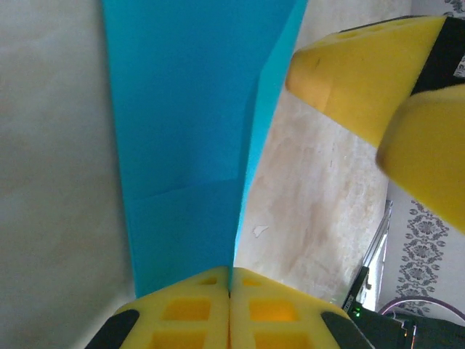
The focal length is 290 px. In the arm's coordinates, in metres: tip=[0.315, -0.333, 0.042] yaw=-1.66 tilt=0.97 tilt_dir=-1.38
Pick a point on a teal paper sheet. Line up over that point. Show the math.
Teal paper sheet: at (182, 131)
Going straight down, the gripper lands at: (204, 270)
Gap right in the picture ≈ -0.006 m
Gap up in the picture ≈ 0.049 m
Picture right, in the arm's axes = (cos(yaw), sin(yaw)) = (cos(-1.66), sin(-1.66)) = (-0.089, -0.996)
Picture up, in the arm's axes = (-sin(yaw), cos(yaw)) = (0.996, -0.089)
Move = gap right × picture right + gap up × picture up = -0.006 × (-0.089, -0.996) + 0.049 × (0.996, -0.089) = (0.049, 0.002) m
Target = tip + move = (0.315, -0.333) + (0.049, 0.002) = (0.364, -0.331) m
Length of the move = √(0.049² + 0.002²) = 0.049 m
Lined up to begin with (within 0.02 m)? 0.049 ≥ 0.02, so no
